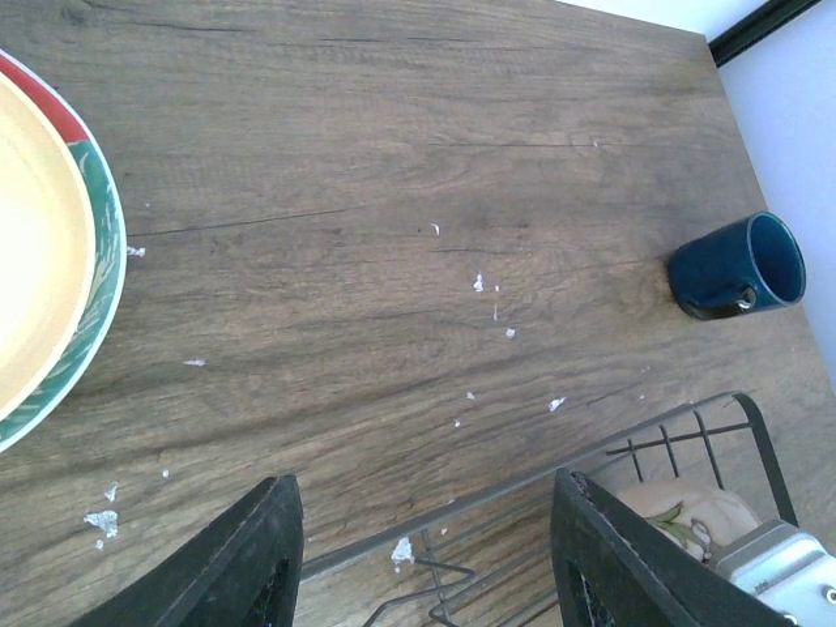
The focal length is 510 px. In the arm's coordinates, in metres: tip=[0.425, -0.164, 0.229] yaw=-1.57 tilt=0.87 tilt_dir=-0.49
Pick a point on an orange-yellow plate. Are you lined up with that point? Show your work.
Orange-yellow plate: at (47, 247)
Going straight down, the gripper lands at: (231, 489)
Offset right in the image ≈ -0.096 m
Offset up in the image ≈ 0.104 m
Image right, in the arm's axes = (cos(yaw), sin(yaw)) = (cos(-1.57), sin(-1.57)) = (0.001, -1.000)
Image up, in the arm's axes = (-sin(yaw), cos(yaw)) = (1.000, 0.001)
Move = offset right × image right + offset up × image up = -0.096 × (0.001, -1.000) + 0.104 × (1.000, 0.001) = (0.104, 0.096) m
Goal = tip + move = (0.425, -0.164) + (0.104, 0.096) = (0.529, -0.068) m
Distance to move = √(0.104² + 0.096²) = 0.142 m
Lined up (within 0.02 m)? 0.142 ≥ 0.02, so no
